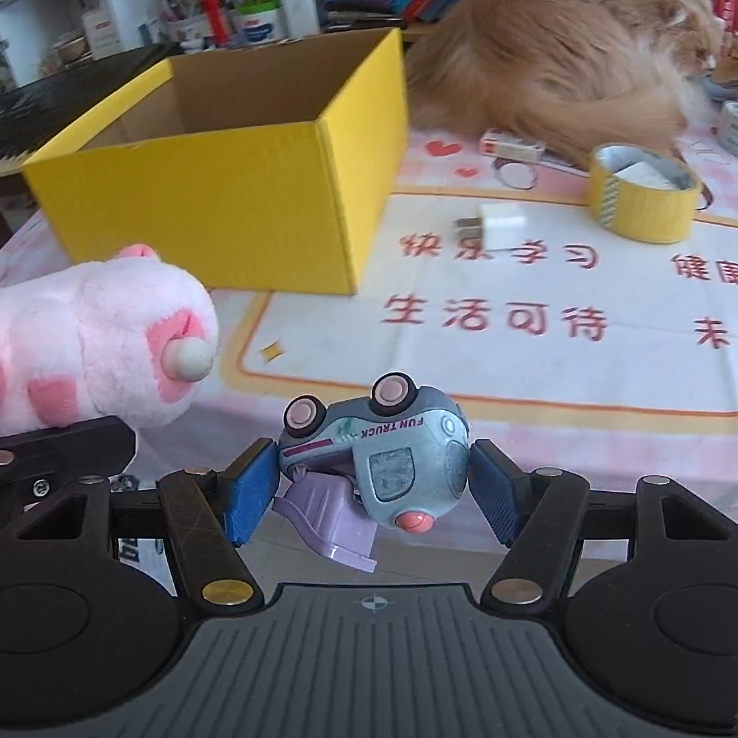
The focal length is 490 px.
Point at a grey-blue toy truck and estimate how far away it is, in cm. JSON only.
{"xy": [390, 455], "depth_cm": 12.1}
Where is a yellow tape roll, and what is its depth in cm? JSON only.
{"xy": [644, 201], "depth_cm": 29.4}
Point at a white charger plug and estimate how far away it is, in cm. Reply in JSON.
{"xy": [499, 224], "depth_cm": 30.5}
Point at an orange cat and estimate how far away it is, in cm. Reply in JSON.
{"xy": [561, 66], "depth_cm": 37.8}
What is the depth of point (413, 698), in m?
0.040
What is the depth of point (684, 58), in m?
0.424
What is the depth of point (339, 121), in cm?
24.3
